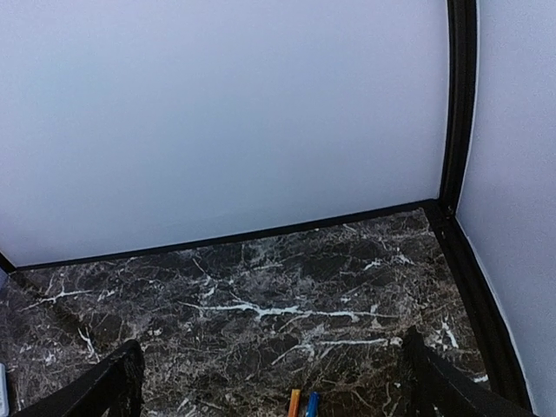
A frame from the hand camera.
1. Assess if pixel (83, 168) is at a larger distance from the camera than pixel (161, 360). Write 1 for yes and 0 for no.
1
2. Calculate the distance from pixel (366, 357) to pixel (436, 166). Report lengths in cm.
33.0 cm
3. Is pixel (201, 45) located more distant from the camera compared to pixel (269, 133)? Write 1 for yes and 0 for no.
0
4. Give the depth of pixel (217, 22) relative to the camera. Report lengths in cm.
31.8 cm
